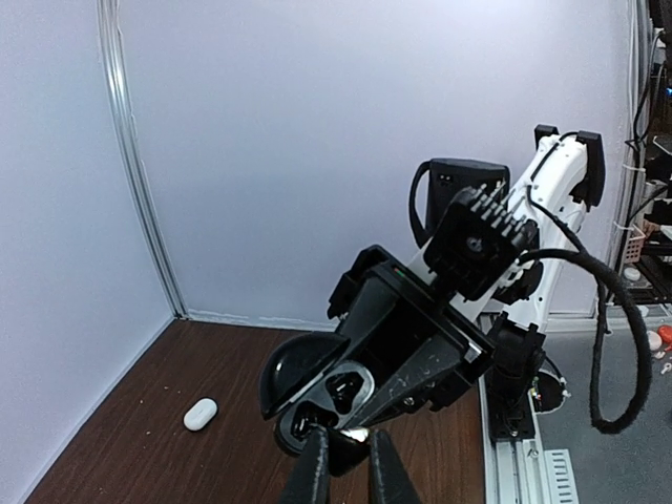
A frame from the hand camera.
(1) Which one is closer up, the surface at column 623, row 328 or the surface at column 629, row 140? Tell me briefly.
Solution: Should be the surface at column 629, row 140.
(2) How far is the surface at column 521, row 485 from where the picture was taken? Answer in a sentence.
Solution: I'd estimate 36.6 cm.
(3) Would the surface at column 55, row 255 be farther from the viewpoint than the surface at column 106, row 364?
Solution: No
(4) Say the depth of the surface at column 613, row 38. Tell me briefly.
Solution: 39.4 cm from the camera.
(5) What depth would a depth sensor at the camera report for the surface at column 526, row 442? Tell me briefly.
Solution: 42.2 cm.
